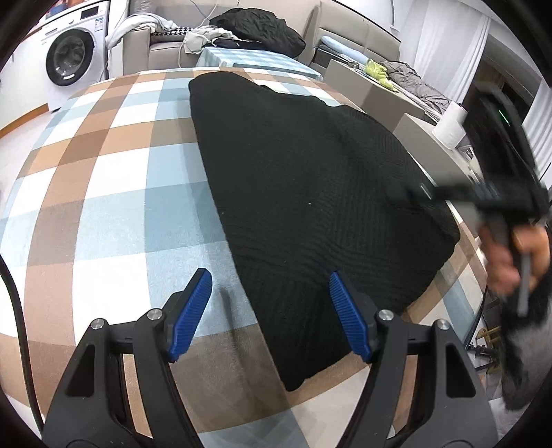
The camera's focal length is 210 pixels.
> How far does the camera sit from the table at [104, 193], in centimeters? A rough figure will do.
Approximately 16 cm
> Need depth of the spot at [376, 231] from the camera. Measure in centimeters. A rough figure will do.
Approximately 17 cm
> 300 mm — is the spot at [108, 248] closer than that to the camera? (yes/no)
Yes
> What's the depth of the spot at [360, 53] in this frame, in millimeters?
Approximately 1912 mm
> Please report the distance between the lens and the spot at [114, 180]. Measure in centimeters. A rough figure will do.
Approximately 17 cm
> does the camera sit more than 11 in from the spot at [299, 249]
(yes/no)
No
